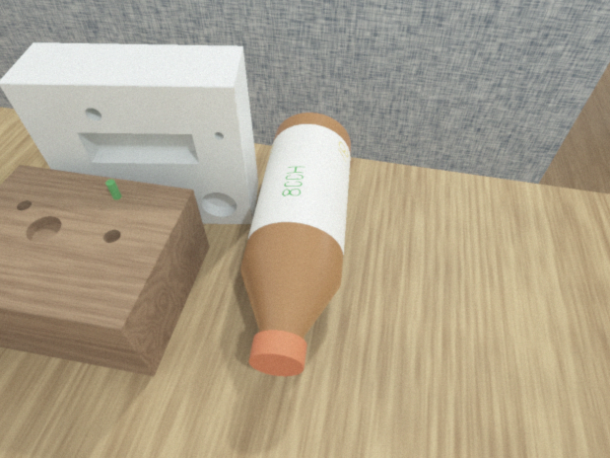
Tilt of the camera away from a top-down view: 40 degrees
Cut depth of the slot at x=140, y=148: 1.3 cm
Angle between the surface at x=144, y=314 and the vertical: 0 degrees
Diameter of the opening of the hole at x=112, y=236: 1.0 cm
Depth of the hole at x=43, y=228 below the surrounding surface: 0.7 cm
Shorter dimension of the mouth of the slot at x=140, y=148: 2.5 cm
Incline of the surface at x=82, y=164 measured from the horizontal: 90 degrees
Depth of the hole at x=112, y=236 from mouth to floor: 0.7 cm
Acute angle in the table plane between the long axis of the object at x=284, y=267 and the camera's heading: 7 degrees
